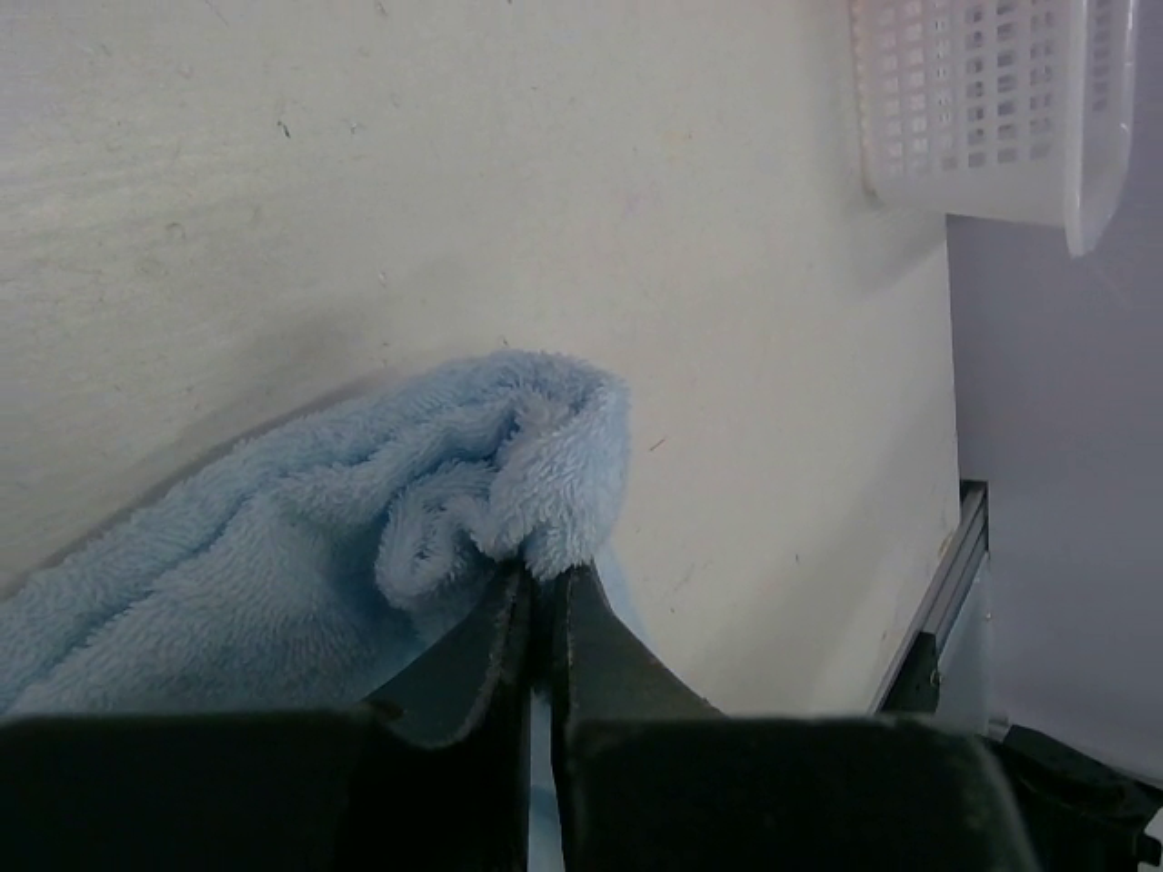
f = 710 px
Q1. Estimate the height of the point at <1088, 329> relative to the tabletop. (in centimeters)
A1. 8.5 centimetres.

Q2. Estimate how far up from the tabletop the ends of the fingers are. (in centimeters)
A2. 4.9 centimetres.

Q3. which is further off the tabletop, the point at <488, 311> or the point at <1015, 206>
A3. The point at <1015, 206>.

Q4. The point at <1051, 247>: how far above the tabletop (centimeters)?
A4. 6.0 centimetres.

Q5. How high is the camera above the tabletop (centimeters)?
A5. 14.9 centimetres.

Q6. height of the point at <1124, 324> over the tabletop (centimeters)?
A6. 10.8 centimetres.

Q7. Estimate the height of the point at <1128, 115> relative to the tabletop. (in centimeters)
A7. 10.6 centimetres.

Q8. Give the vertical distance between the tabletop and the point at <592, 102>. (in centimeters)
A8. 0.0 centimetres.

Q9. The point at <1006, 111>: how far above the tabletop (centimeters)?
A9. 7.6 centimetres.

